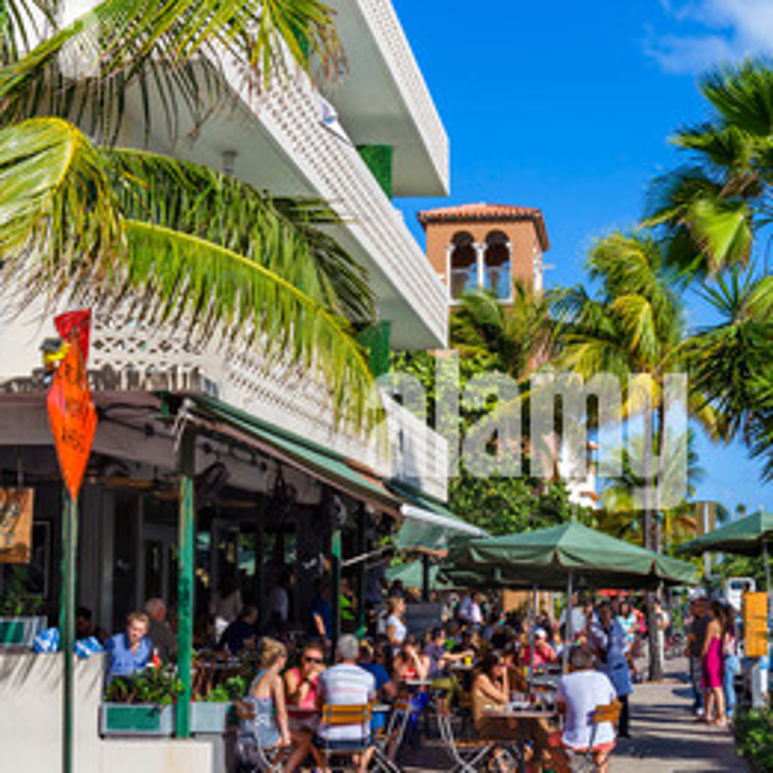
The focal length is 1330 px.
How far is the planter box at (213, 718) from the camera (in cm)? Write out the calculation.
Edges: (190, 718), (229, 718)
True size ≈ 34.2 cm
Size in pixels = 229 - 190 = 39 px
Depth = focal length × true size / size in pixels = 1330 × 34.2 / 39 = 1166.3 cm
